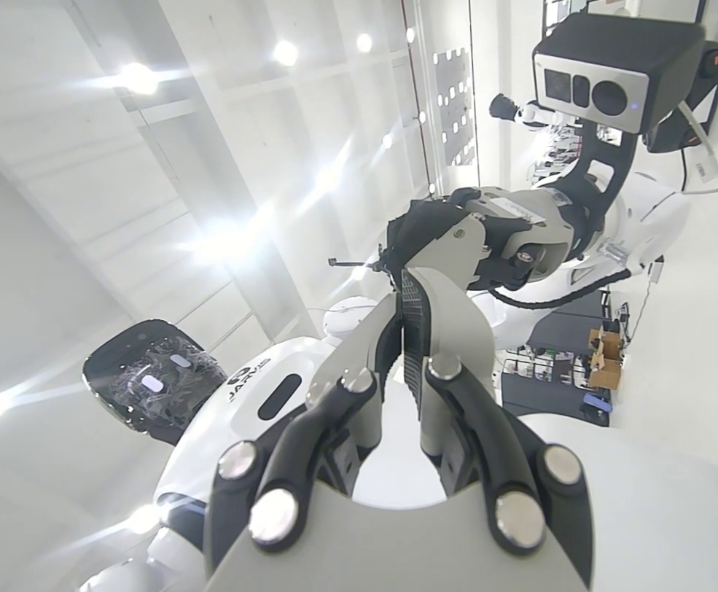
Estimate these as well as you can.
camera distance the point at (347, 114) minus the point at (180, 211) (metres): 1.15
camera distance the point at (22, 41) minus the point at (371, 439) (metres): 3.31
depth to the point at (231, 295) (metres): 5.17
distance from camera to the point at (374, 40) (metres): 5.70
